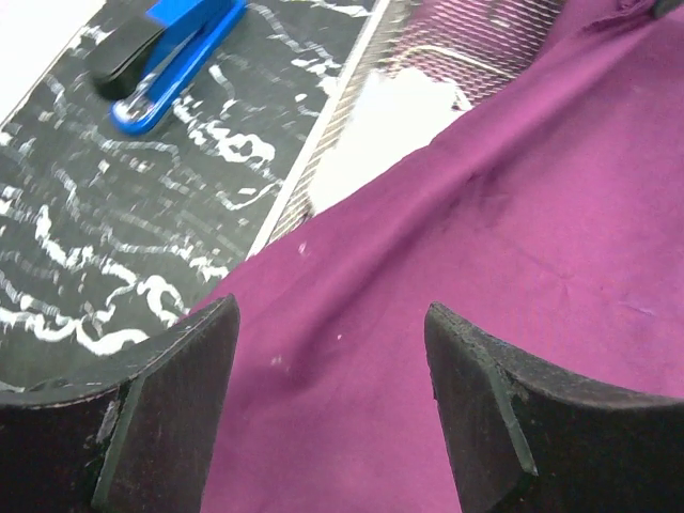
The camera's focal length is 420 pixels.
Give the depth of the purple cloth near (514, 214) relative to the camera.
27.1 centimetres
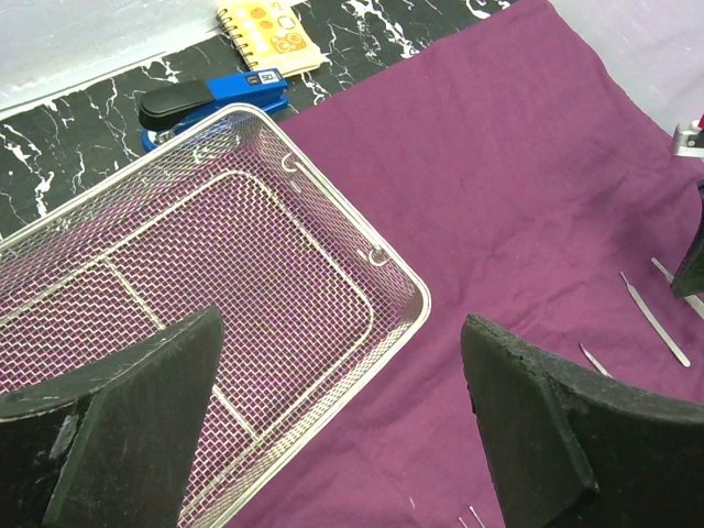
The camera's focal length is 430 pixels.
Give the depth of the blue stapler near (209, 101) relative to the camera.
38.7 centimetres
